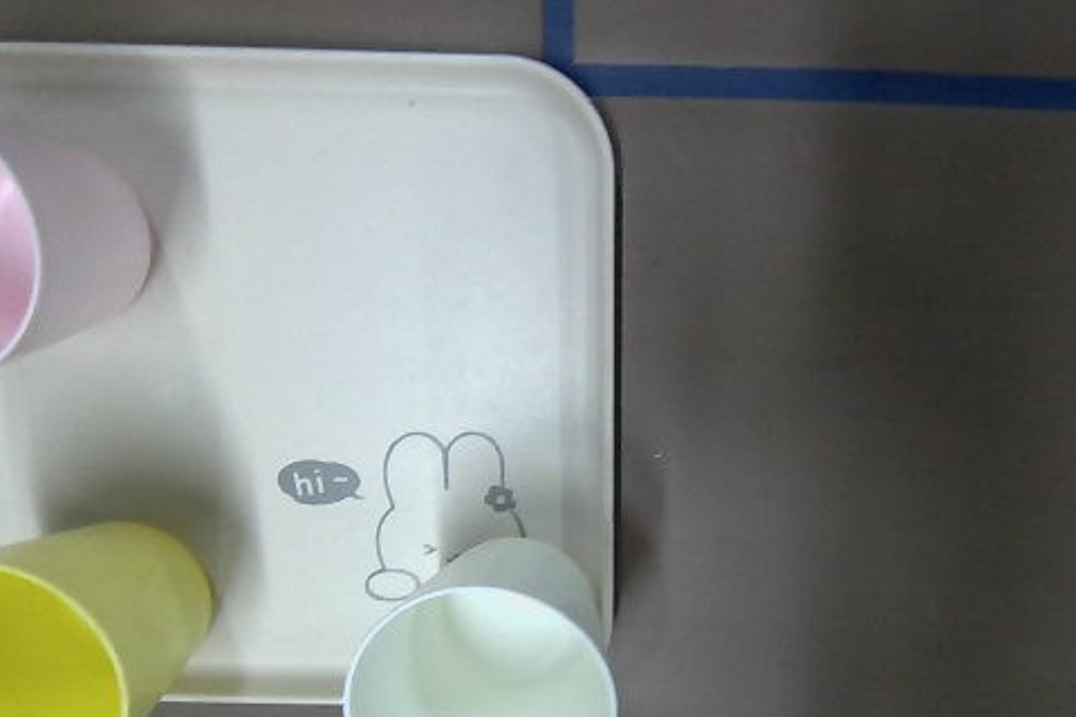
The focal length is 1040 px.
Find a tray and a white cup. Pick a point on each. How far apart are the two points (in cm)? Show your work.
Tray: pixel (353, 384), depth ≈ 35.7 cm
White cup: pixel (478, 709), depth ≈ 36.1 cm
Gap across the image ≈ 12.0 cm
Depth gap = 36.1 - 35.7 = 0.4 cm
Straight-line distance = √(gap across the image² + depth gap²) = √(12.0² + 0.4²) = 12.0 cm
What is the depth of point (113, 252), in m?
0.311
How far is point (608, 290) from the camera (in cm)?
34.6
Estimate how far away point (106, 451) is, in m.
0.361
